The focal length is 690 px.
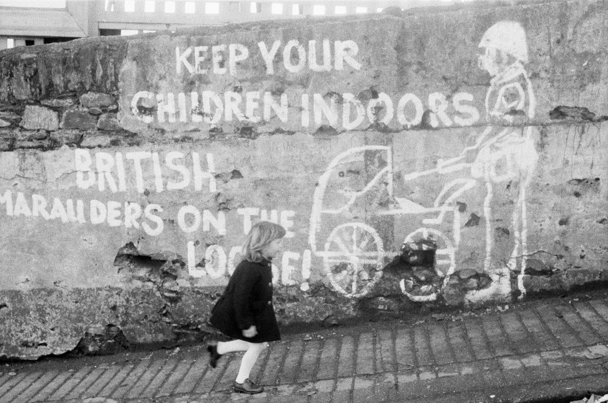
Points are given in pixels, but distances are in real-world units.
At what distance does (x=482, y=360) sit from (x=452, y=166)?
1640mm

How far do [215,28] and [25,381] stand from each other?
11.3 ft

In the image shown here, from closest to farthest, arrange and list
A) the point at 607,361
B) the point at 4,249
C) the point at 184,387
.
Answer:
the point at 607,361
the point at 184,387
the point at 4,249

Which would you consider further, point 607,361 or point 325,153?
point 325,153

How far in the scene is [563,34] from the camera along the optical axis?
18.1 feet

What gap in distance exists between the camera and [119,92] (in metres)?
5.94

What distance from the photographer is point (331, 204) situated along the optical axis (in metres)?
5.80

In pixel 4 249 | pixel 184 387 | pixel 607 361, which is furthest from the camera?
pixel 4 249

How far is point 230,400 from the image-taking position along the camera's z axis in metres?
4.88

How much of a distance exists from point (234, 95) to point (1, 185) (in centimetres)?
225

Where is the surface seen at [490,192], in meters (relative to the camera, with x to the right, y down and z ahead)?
(1.53, -0.08, 5.67)

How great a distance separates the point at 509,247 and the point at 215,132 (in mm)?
2635

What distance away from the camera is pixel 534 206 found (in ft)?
18.5

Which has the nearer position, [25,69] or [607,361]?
[607,361]

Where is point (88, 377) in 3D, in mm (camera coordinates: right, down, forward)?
(-1814, 1488, 5820)

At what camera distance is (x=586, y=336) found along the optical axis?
15.9ft

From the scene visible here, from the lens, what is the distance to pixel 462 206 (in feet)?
18.7

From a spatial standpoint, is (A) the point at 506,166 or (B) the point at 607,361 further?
(A) the point at 506,166

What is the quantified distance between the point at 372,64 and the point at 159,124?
188 cm

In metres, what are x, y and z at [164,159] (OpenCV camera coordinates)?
(-1.20, -0.36, 5.93)

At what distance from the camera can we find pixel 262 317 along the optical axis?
489 cm

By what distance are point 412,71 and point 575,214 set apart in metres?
1.78

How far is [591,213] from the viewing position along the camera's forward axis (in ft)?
18.5
